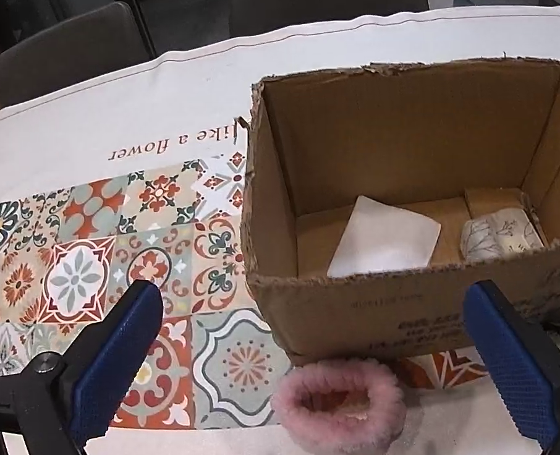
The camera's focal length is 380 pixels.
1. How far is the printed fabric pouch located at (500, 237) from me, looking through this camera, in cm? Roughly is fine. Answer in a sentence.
The depth of the printed fabric pouch located at (500, 237) is 27 centimetres.
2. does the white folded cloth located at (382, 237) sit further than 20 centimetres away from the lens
yes
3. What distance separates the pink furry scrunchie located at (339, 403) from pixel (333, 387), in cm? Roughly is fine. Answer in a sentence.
Pixel (333, 387) lies at a distance from the pink furry scrunchie located at (339, 403) of about 4 centimetres.
